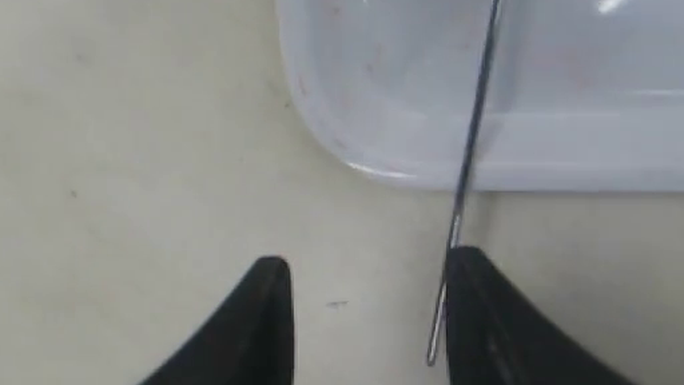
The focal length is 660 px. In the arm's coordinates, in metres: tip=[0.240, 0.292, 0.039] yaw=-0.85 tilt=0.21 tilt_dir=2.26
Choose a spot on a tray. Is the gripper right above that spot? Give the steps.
Tray: at (640, 78)
Going straight down, the gripper lands at: (404, 201)
Gap right in the picture ≈ 0.049 m
Gap up in the picture ≈ 0.036 m
Picture right, in the arm's axes = (cos(yaw), sin(yaw)) = (cos(-0.85), sin(-0.85)) = (0.660, -0.751)
Picture up, in the arm's axes = (-sin(yaw), cos(yaw)) = (0.751, 0.660)
Move = gap right * picture right + gap up * picture up = 0.049 * (0.660, -0.751) + 0.036 * (0.751, 0.660) = (0.059, -0.013) m
Goal = tip + move = (0.240, 0.292) + (0.059, -0.013) = (0.299, 0.279) m
Distance to move = sqrt(0.059^2 + (-0.013)^2) = 0.060 m
Lined up (within 0.02 m)? 0.060 >= 0.02, so no
